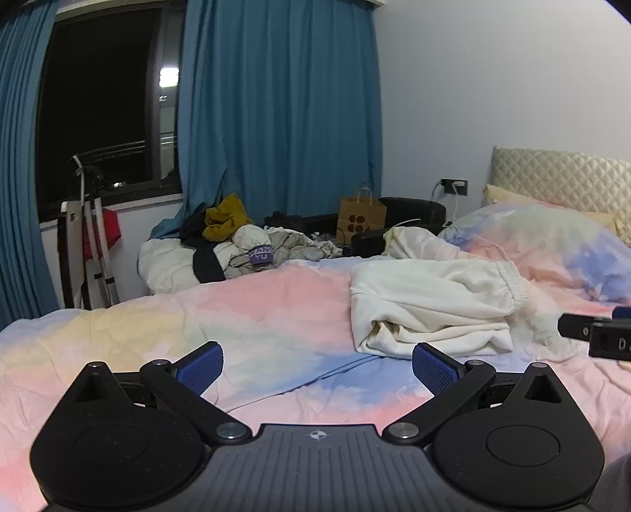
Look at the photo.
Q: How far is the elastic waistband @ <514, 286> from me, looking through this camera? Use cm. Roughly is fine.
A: 53 cm.
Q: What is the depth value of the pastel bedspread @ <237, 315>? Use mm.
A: 631 mm.
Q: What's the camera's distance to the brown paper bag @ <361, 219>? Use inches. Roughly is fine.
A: 79 in.
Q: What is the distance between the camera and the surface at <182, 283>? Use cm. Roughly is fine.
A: 117 cm.
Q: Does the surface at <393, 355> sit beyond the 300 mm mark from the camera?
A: Yes.
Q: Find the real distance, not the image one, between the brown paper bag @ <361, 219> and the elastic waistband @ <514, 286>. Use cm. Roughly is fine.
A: 154 cm.
